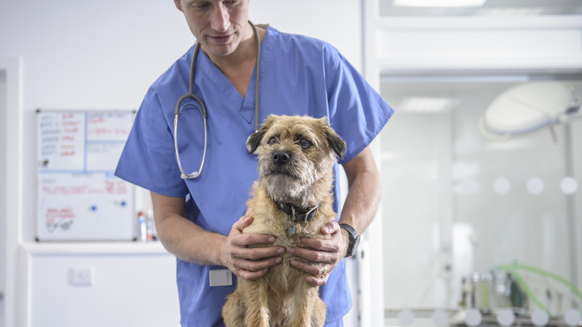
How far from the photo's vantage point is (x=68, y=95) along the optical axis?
10.6 feet

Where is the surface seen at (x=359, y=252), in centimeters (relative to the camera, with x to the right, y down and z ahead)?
(50, 65, 305)

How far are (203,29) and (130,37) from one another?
2410 mm

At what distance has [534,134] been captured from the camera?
353 cm

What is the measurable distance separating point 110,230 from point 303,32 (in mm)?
2118

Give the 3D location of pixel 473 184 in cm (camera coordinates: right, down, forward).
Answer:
(151, 18, 347)

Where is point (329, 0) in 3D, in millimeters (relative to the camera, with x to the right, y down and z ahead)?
(298, -1262, 3248)

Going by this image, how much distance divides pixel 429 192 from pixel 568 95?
1433mm

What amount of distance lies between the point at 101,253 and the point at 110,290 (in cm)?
29

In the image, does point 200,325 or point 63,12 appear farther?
point 63,12

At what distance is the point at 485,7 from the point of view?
3.40 meters

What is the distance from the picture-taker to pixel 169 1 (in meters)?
3.28

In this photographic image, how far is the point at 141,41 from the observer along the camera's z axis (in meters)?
3.24

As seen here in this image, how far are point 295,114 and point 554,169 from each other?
3.17 m

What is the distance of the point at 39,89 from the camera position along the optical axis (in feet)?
10.6

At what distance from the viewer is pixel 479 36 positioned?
3.29 meters

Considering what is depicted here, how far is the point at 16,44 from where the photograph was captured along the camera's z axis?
326 centimetres

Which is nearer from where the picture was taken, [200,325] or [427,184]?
[200,325]

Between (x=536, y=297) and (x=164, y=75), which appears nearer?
(x=164, y=75)

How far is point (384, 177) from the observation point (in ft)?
11.3

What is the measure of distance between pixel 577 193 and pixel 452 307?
143 cm
